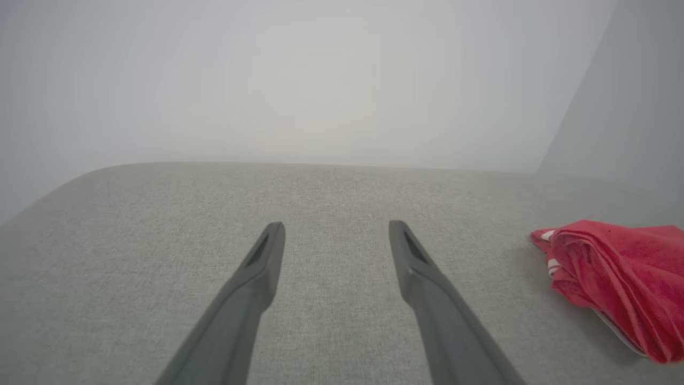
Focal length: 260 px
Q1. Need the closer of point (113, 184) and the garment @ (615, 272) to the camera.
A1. The garment @ (615, 272).

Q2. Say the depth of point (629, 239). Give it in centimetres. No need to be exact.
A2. 21 cm.

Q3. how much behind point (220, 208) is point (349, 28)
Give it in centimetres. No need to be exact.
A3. 17 cm.

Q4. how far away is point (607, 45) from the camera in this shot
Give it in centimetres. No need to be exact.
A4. 55 cm.

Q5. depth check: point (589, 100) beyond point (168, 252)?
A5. Yes.

